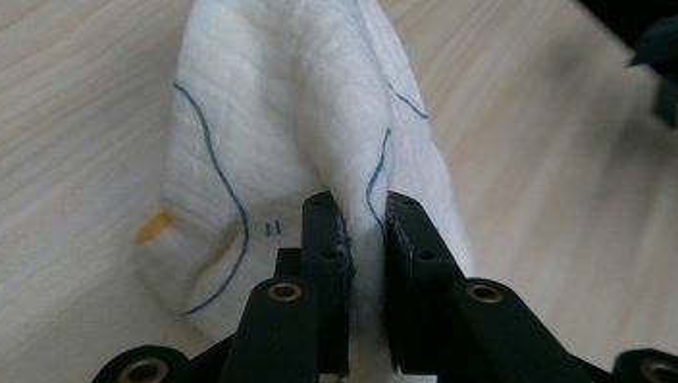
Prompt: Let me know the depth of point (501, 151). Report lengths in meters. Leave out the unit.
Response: 0.228

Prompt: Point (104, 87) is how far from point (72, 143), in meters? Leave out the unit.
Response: 0.027

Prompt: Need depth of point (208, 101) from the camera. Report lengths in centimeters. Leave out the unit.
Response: 10.6

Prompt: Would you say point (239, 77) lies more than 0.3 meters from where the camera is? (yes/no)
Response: no

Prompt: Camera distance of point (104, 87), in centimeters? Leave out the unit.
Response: 15.7

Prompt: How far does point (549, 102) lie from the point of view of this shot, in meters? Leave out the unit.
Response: 0.259

